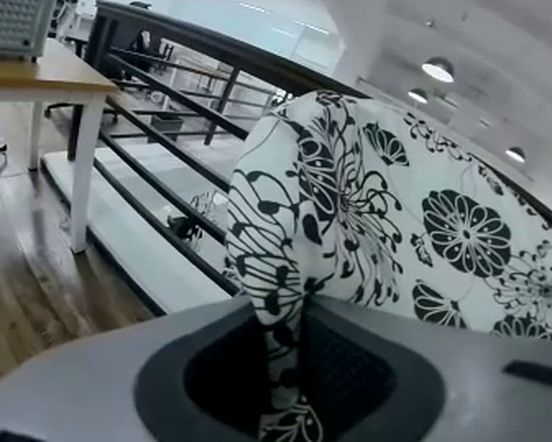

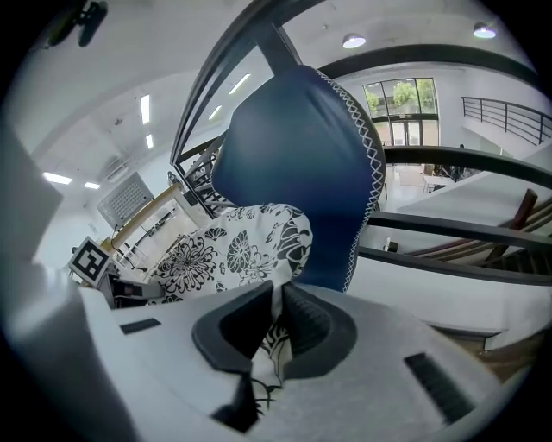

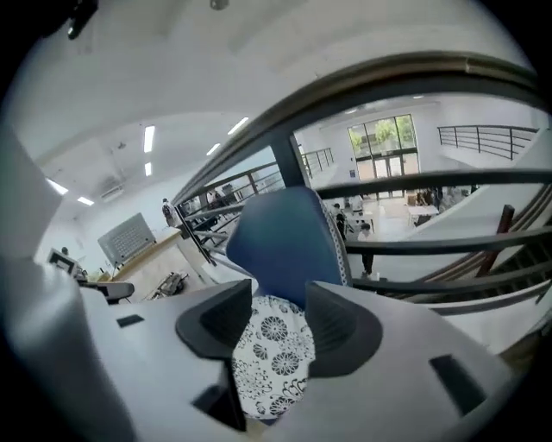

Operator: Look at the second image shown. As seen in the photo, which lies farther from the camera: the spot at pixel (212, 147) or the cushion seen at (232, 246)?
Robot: The spot at pixel (212, 147).
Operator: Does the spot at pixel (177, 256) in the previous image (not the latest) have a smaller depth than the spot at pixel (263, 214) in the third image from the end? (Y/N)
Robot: N.
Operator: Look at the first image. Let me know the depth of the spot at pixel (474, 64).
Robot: ~10.9 feet.
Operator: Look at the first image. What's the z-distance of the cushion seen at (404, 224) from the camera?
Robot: ~0.6 feet.
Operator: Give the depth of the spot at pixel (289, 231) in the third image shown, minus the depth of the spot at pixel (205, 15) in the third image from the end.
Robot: -11.5 feet.
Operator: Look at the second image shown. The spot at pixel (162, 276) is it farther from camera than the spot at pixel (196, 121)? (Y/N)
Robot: N.
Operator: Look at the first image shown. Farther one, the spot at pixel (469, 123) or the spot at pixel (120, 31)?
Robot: The spot at pixel (469, 123).
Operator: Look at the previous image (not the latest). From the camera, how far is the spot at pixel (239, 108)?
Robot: ~0.9 feet.
